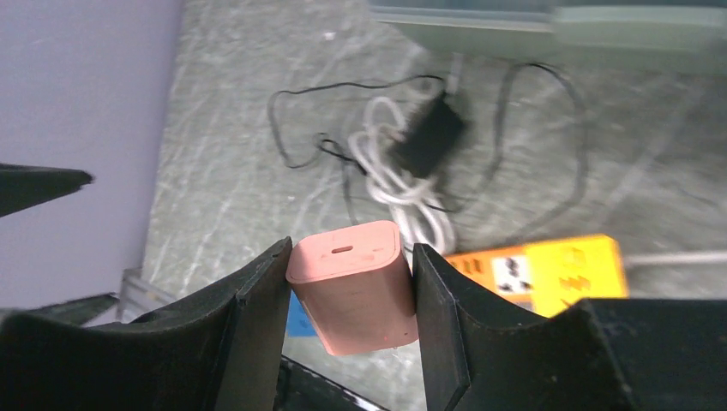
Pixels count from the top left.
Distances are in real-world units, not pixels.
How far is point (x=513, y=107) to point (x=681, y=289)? Around 21.7 cm, point to point.
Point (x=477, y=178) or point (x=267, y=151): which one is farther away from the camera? Point (x=267, y=151) is more distant.
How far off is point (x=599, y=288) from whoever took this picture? I'd say 25.7 cm.
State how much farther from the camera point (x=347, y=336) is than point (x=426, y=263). Roughly 2.7 cm farther from the camera.
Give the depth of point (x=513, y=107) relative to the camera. Around 37.7 cm.
